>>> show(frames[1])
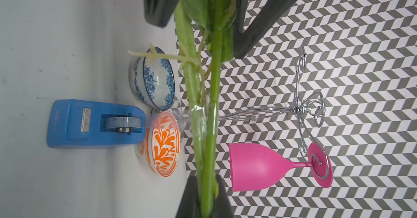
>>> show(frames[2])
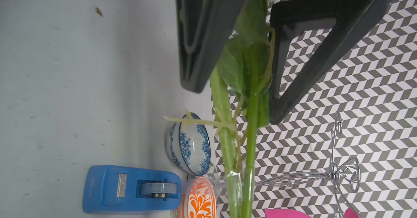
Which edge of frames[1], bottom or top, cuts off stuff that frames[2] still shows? Top
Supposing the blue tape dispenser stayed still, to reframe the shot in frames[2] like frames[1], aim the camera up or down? Down
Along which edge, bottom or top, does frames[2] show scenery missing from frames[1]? Top
